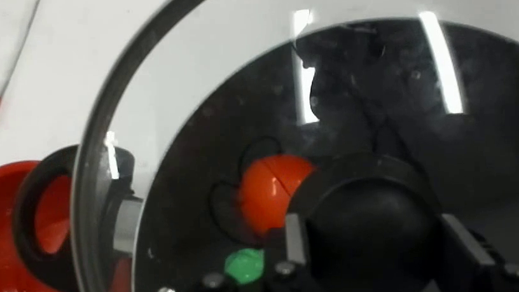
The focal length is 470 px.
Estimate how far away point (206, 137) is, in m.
0.222
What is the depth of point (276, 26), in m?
0.213
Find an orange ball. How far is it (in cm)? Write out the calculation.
Position in the image: (273, 177)
Edges: (249, 226), (287, 155)
Span in pixels = sqrt((287 - 249)**2 + (226 - 155)**2) = 81 px
Actual span ~ 3.8 cm
Depth = focal length * actual span / span in pixels = 470 * 3.8 / 81 = 22.0 cm
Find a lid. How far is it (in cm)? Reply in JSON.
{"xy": [437, 65], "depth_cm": 20.4}
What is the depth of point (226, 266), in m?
0.222
